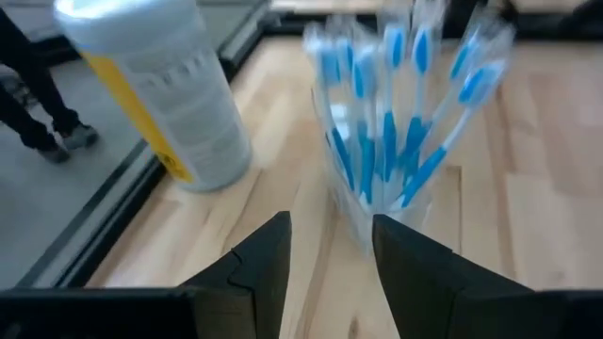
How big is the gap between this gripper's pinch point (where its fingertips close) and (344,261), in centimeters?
19.8

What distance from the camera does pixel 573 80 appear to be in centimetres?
40.7

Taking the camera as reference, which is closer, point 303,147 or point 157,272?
point 157,272

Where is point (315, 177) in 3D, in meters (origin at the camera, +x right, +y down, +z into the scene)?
(0.013, 0.006, 0.365)

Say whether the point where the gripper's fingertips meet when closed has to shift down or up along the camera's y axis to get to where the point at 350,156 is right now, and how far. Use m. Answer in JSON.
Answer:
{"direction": "up", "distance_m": 0.032}

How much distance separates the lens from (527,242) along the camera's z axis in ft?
0.920

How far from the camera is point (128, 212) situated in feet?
1.179

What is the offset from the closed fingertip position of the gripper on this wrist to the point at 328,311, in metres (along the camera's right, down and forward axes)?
(0.011, 0.103, 0.157)

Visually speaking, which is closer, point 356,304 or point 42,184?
point 356,304

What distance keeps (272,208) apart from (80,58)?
10.048ft

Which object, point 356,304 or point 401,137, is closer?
point 401,137

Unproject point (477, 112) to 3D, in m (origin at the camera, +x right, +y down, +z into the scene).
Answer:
(0.226, -0.078, 0.396)

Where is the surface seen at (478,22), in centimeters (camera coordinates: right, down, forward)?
(27.4, -23.7, 47.7)

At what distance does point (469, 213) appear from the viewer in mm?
307

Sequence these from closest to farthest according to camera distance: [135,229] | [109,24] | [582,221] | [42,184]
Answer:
[109,24] → [582,221] → [135,229] → [42,184]

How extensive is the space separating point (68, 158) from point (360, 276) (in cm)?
208.4

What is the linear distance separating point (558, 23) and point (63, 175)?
214.1 cm

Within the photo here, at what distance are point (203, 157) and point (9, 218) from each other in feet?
6.130

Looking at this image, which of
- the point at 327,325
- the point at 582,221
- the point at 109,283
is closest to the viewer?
the point at 327,325

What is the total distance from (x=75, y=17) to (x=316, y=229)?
0.269m

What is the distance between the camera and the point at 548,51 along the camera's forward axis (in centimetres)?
45.4

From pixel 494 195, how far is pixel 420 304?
0.978ft

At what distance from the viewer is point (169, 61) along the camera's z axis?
0.250 metres

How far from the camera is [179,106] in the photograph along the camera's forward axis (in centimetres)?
27.9

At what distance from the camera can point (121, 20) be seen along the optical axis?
0.720 feet

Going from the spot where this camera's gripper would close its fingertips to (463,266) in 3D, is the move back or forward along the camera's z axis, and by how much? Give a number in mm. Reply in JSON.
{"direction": "back", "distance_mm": 43}

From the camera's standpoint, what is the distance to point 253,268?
67 mm
